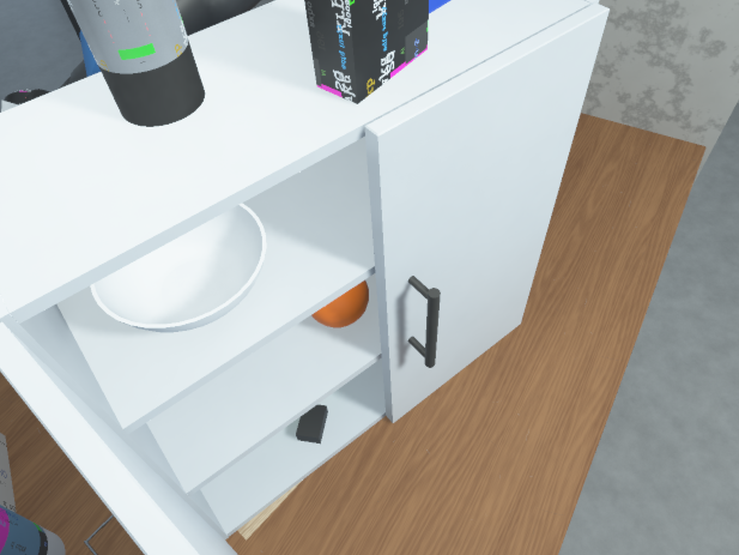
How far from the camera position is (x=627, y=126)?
3.441 feet

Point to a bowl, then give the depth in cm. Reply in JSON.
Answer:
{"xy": [188, 276], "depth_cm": 48.2}

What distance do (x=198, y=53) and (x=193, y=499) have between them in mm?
405

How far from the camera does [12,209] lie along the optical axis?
1.102 ft

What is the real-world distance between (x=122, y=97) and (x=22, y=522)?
1.538ft

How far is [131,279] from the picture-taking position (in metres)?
0.468

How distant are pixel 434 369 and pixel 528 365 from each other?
0.496 feet

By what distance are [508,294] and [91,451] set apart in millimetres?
537

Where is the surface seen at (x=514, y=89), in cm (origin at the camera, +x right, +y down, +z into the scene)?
(11.0, -14.2, 42.6)

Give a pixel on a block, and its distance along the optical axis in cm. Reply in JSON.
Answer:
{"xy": [313, 424], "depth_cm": 68.9}

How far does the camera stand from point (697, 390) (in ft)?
5.050

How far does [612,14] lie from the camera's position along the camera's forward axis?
3.047ft

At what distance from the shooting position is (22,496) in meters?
0.681

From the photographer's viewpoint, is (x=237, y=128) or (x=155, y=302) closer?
(x=237, y=128)

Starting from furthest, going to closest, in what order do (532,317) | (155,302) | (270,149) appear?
1. (532,317)
2. (155,302)
3. (270,149)

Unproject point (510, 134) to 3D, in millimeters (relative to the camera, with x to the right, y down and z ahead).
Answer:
(116, -117, 463)

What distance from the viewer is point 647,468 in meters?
1.418

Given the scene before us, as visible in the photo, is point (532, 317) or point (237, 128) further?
point (532, 317)

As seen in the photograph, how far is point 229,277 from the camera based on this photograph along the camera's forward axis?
1.569 feet
